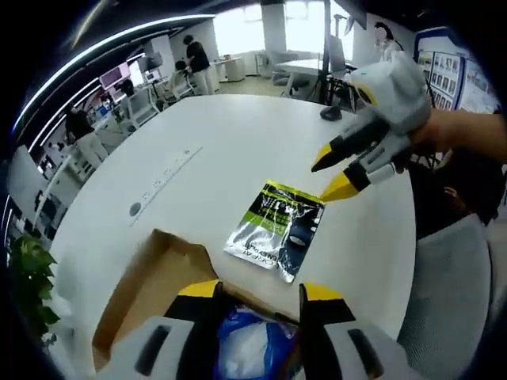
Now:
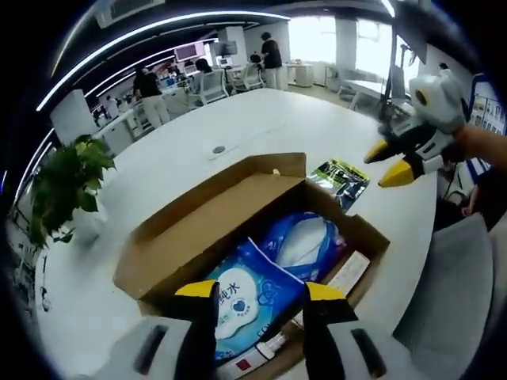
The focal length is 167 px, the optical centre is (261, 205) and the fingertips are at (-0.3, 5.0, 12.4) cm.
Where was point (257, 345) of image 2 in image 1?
out of view
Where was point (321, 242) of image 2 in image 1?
[265, 347]
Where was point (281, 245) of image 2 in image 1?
[220, 361]
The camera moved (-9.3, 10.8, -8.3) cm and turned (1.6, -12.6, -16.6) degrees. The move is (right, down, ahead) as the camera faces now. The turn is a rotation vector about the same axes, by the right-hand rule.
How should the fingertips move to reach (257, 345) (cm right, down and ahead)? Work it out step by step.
Match in image 1: out of view, so can't triangulate
Depth ≈ 15.4 cm
Right of the camera ≈ -0.6 cm
Down from the camera ≈ 17.3 cm
Offset = (right, down, depth) − fingertips = (-0.6, 17.3, 15.4) − (-0.3, 5.0, 12.4) = (-0.3, 12.3, 3.0) cm
Between the fingers? no
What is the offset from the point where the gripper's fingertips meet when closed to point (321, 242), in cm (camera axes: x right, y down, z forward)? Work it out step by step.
Match in image 1: (265, 347)
Lens distortion: too large to triangulate
Depth ≈ 21.2 cm
Right of the camera ≈ 8.0 cm
Down from the camera ≈ 4.9 cm
Offset = (right, down, depth) − fingertips = (8.0, 4.9, 21.2) − (-0.3, 5.0, 12.4) = (8.3, -0.1, 8.8) cm
Between the fingers? no
